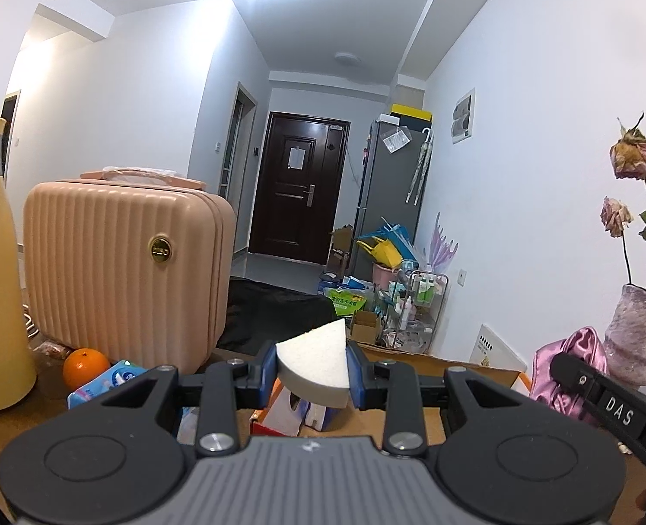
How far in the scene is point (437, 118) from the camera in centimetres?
257.2

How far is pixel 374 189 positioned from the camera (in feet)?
9.271

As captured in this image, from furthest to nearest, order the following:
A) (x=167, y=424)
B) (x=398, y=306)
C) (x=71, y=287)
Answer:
(x=398, y=306)
(x=71, y=287)
(x=167, y=424)

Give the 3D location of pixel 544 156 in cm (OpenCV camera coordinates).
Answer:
(87.1, -41.9, 99.9)

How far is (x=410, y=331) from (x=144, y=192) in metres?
1.903

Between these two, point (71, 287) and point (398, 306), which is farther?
point (398, 306)

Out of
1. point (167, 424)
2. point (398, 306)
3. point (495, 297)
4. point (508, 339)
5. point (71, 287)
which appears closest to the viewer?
point (167, 424)

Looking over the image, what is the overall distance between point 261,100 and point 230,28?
1621 millimetres

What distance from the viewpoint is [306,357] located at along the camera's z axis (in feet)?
0.448

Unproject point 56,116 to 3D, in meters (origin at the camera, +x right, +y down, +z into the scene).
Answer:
(-2.758, -1.548, 2.242)

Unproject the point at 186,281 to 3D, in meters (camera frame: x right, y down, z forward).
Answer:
(-0.144, 0.019, 0.320)

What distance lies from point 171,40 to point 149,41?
262 mm

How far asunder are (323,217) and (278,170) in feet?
3.067

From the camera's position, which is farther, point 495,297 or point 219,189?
point 219,189

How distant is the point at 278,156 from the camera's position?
14.704 feet

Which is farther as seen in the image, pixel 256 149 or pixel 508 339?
pixel 256 149

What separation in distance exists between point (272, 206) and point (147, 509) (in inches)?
186.03

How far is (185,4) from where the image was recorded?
205.9 centimetres

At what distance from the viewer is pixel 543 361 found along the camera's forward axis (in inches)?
7.44

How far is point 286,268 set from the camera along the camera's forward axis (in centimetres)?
434.1

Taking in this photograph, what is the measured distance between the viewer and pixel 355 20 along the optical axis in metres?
2.375

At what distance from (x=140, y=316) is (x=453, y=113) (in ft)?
7.809

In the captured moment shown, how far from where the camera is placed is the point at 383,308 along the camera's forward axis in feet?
7.651
